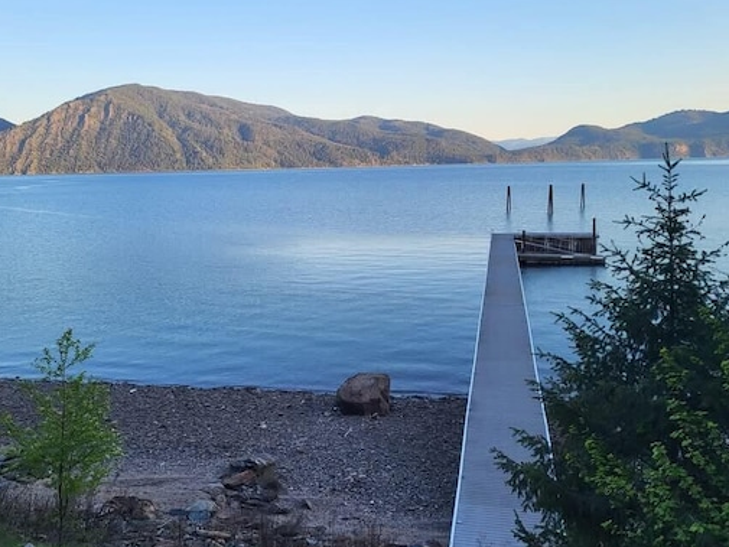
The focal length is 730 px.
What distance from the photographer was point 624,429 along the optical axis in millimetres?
6441

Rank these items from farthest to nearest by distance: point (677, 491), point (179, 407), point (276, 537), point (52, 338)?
point (52, 338)
point (179, 407)
point (276, 537)
point (677, 491)

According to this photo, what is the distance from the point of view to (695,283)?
7231mm

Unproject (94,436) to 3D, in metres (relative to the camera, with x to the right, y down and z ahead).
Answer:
(-3.33, 2.01, 9.05)

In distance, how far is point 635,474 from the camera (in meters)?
5.99

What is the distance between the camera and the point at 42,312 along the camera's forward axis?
35.8 m

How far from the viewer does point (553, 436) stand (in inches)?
611

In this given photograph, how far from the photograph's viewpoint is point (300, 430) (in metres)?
18.7

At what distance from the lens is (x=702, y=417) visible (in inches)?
215

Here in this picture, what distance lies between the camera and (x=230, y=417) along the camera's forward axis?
19954 millimetres

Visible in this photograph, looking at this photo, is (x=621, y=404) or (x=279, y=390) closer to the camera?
(x=621, y=404)

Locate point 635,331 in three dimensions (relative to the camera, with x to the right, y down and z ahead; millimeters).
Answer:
(2663, 565, 7202)

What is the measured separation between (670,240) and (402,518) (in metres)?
7.91

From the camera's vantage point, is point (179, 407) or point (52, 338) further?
point (52, 338)

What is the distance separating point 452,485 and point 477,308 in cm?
1875

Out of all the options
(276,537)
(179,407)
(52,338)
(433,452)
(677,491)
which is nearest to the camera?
(677,491)

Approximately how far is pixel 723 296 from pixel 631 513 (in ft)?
8.02

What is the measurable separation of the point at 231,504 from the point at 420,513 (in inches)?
136

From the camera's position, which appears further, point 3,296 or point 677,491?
point 3,296

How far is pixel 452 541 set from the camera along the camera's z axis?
35.2 feet

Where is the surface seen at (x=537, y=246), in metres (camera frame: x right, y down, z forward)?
(11.96, -1.90, 50.39)

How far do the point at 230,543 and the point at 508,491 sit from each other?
4598mm

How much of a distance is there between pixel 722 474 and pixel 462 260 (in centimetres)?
4283
